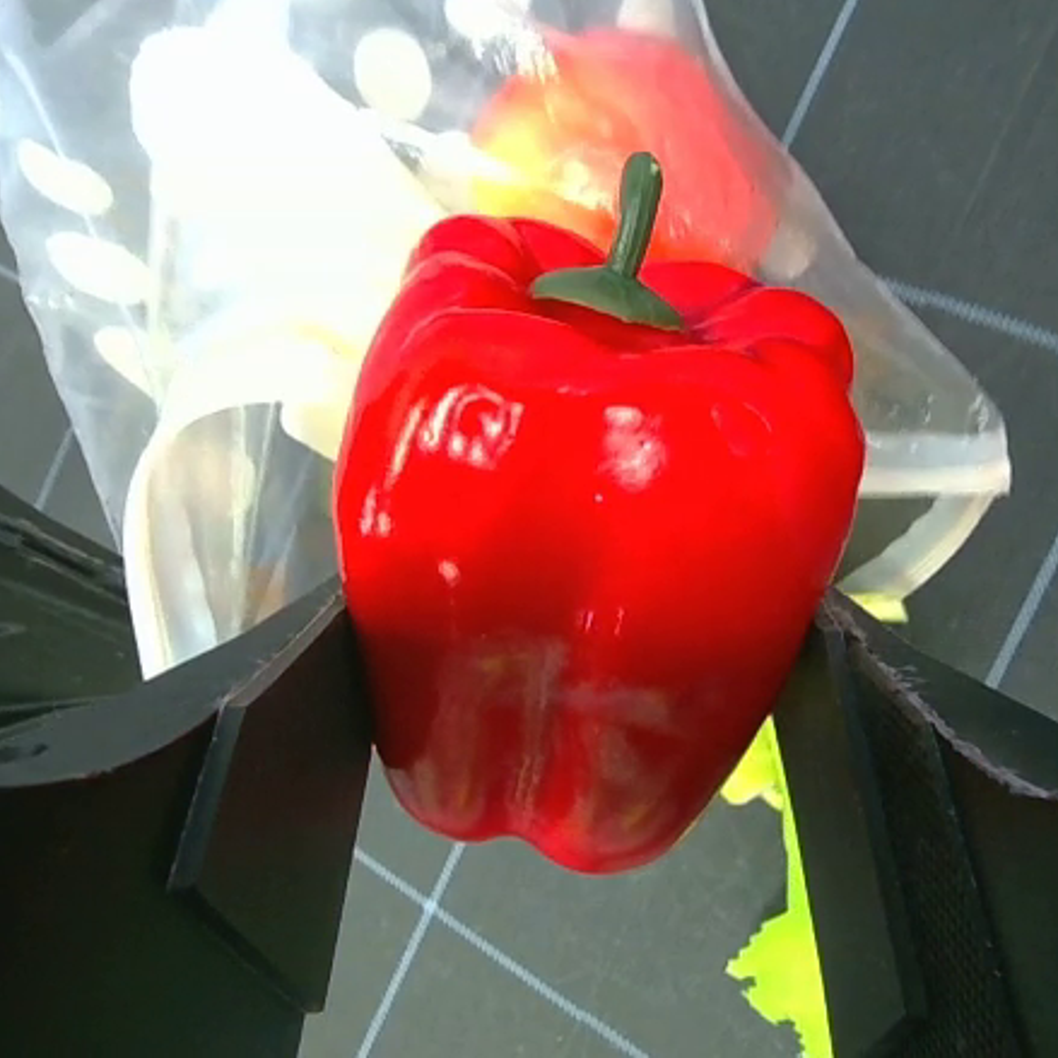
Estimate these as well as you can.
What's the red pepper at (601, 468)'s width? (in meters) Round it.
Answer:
0.06 m
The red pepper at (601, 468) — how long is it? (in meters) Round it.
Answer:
0.09 m
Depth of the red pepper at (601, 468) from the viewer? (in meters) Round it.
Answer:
0.10 m
